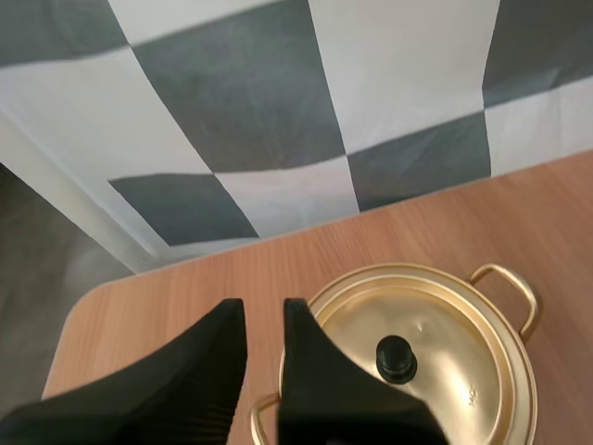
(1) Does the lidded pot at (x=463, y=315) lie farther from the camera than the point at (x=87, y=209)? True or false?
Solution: False.
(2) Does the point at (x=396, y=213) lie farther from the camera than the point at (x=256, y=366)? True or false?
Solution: True.
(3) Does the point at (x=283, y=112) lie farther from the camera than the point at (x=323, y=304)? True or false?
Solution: True.
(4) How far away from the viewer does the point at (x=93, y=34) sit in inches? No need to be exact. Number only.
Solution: 12
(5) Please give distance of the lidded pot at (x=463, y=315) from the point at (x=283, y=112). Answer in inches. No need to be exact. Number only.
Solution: 10
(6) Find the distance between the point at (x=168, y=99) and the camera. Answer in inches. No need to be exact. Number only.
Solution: 14
